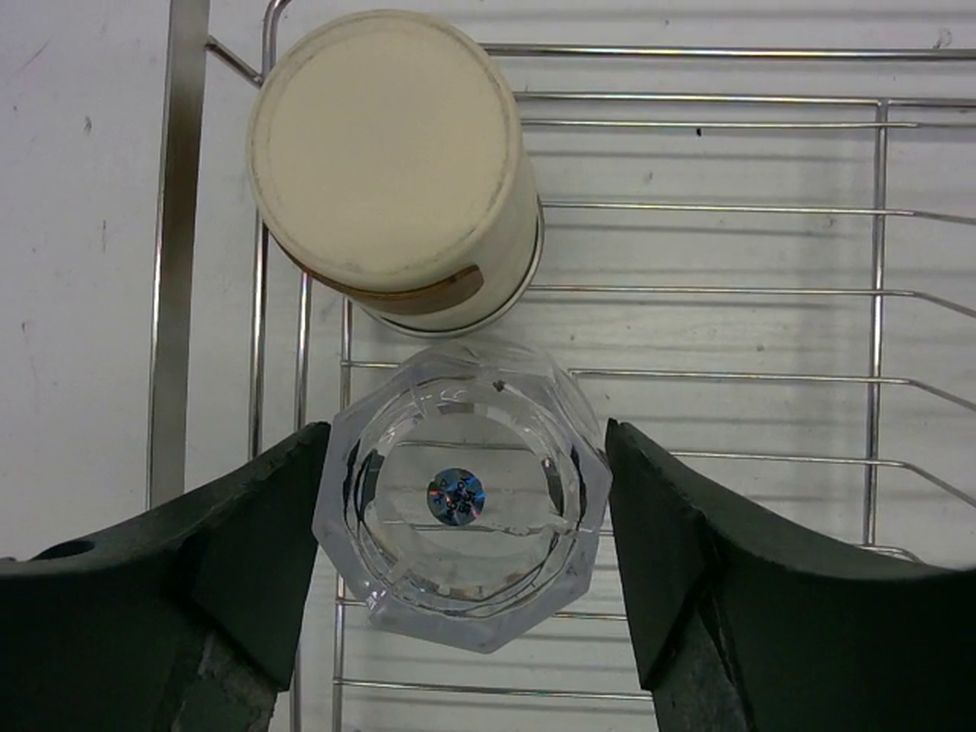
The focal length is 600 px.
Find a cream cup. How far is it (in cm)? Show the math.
Position in the image: (394, 168)
Opposite edges: (259, 212), (522, 143)
Size in pixels = √((522 - 259)² + (212 - 143)²) = 272 px
True size ≈ 6.1 cm
Distance from the camera = focal length · true size / size in pixels = 600 · 6.1 / 272 = 13.5 cm
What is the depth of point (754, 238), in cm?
23.8
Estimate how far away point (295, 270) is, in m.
0.243
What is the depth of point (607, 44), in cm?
24.1
